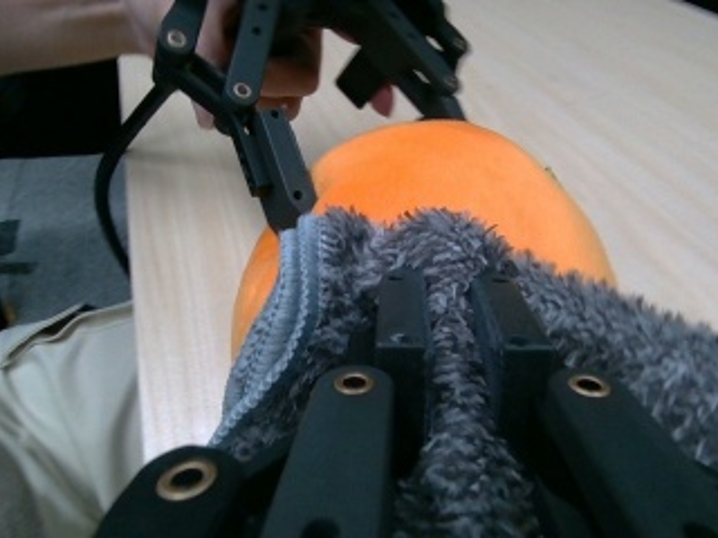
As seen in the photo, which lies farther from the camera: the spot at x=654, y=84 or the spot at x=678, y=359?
The spot at x=654, y=84.
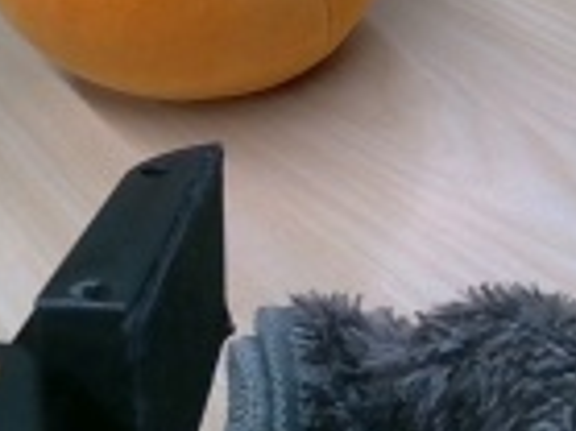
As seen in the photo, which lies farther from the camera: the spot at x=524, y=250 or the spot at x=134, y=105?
The spot at x=134, y=105.
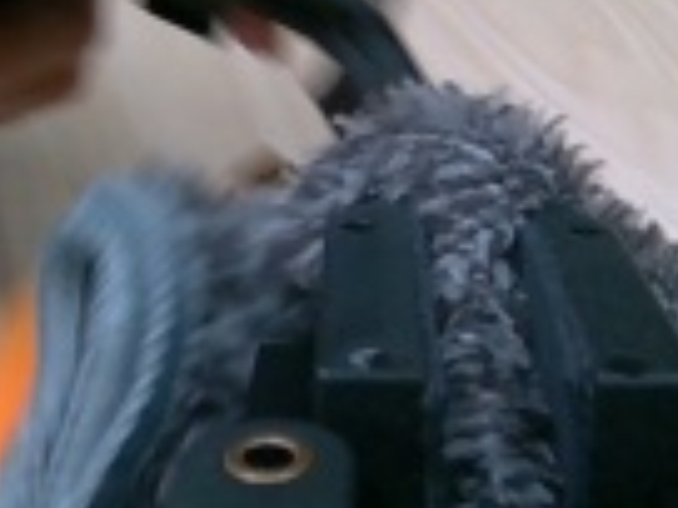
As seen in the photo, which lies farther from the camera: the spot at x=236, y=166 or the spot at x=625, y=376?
The spot at x=236, y=166.
